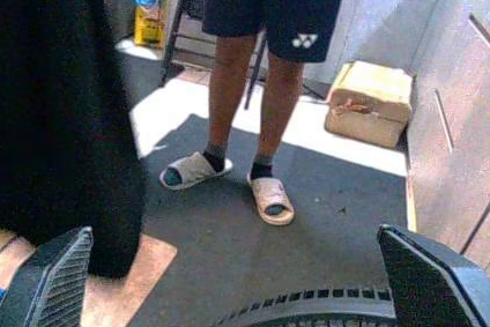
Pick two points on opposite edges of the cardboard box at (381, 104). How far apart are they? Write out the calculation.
True size ~ 27.3 cm
Opposite edges: (329, 92), (410, 112)
Size in pixels = sqrt((410 - 329)**2 + (112 - 92)**2) = 83 px
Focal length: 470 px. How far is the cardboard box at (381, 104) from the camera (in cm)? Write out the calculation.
Depth = focal length * true size / size in pixels = 470 * 27.3 / 83 = 154.6 cm
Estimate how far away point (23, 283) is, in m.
0.08
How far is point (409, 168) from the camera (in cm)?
145.6
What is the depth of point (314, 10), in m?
1.04
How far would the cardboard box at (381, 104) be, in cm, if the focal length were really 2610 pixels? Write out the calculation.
Depth = focal length * true size / size in pixels = 2610 * 27.3 / 83 = 858.5 cm
